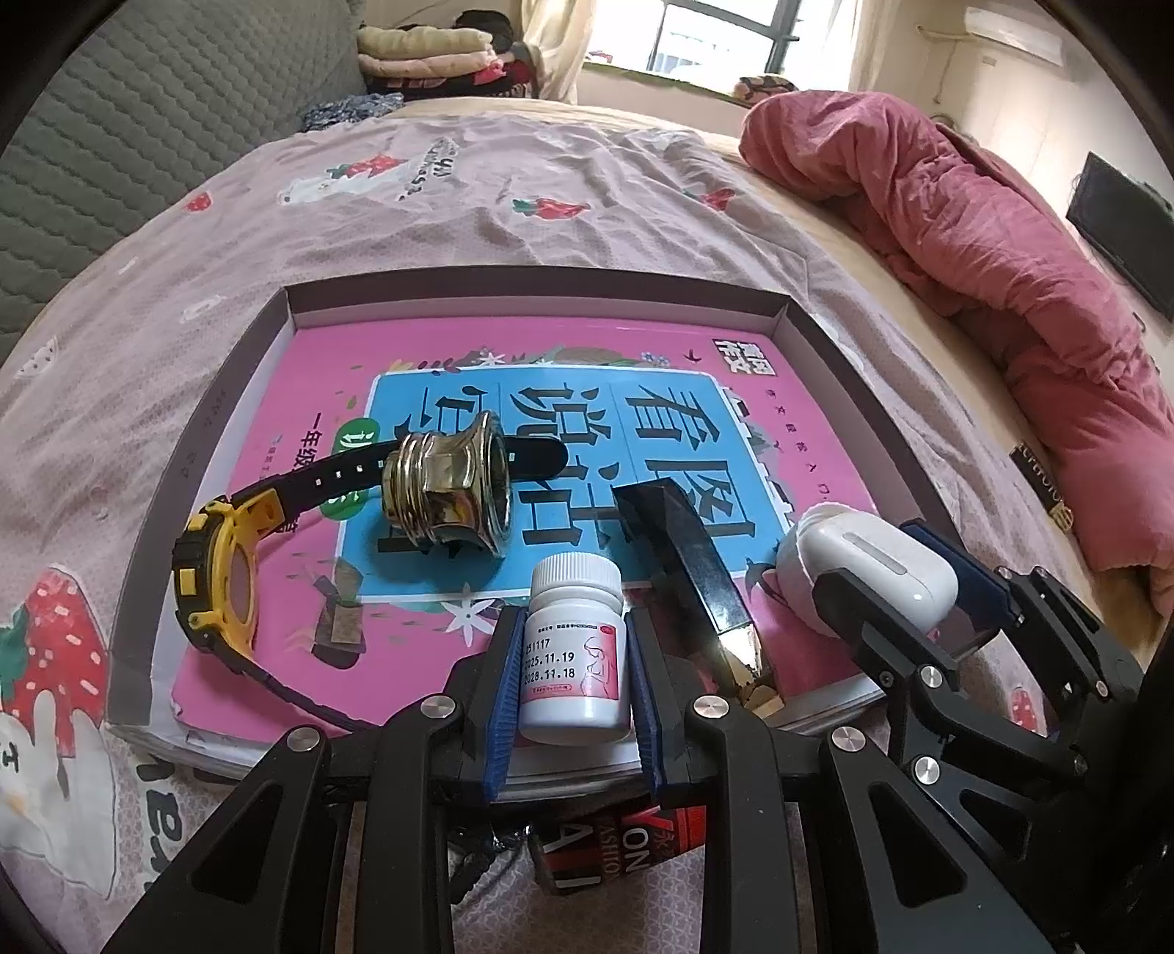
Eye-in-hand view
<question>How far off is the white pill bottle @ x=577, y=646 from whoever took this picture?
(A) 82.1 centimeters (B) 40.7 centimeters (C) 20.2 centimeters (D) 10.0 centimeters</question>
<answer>D</answer>
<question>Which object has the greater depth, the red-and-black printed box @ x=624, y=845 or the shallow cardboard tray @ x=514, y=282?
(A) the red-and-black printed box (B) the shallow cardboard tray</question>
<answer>B</answer>
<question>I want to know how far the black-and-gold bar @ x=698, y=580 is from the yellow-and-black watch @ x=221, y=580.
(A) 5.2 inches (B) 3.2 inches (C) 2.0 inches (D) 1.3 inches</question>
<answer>A</answer>
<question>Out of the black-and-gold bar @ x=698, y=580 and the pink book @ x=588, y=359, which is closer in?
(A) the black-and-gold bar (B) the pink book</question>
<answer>A</answer>
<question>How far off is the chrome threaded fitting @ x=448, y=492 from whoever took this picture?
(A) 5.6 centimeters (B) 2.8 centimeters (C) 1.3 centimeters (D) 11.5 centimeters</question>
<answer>D</answer>
